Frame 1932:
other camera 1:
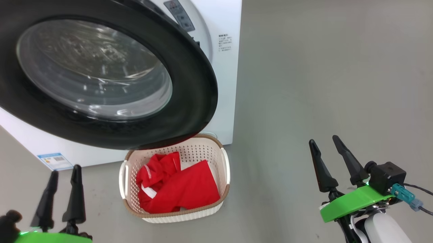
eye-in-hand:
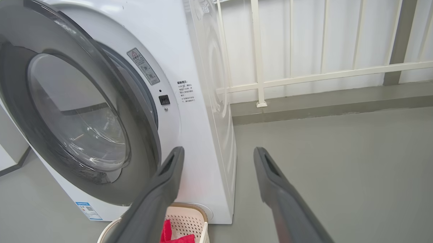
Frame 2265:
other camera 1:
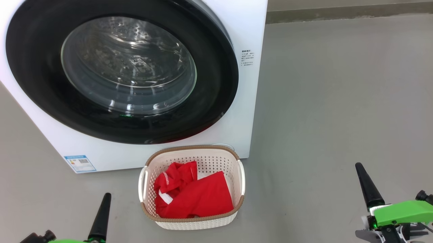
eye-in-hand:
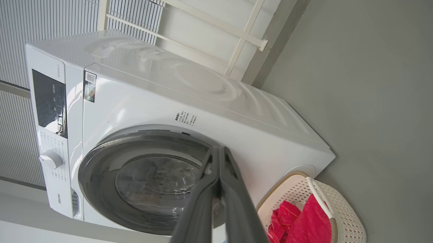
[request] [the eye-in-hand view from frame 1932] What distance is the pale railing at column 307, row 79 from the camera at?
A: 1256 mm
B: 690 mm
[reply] A
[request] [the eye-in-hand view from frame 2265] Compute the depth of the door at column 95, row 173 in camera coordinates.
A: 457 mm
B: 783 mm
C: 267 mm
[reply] A
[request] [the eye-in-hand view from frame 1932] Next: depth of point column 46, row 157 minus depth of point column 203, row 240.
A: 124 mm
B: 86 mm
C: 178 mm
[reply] B
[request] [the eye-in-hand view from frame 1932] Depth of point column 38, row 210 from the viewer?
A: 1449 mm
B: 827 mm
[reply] B
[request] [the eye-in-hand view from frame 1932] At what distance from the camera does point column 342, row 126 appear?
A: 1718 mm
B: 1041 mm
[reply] B
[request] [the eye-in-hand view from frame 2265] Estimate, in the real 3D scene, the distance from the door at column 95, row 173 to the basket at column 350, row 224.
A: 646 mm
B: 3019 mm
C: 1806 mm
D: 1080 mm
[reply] A
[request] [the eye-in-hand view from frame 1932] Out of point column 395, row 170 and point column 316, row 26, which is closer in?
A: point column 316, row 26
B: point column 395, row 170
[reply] B
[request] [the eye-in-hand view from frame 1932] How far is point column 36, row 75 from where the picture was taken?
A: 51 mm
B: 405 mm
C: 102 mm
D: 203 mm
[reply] B
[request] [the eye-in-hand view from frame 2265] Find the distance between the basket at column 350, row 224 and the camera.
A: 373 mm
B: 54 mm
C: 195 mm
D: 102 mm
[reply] A
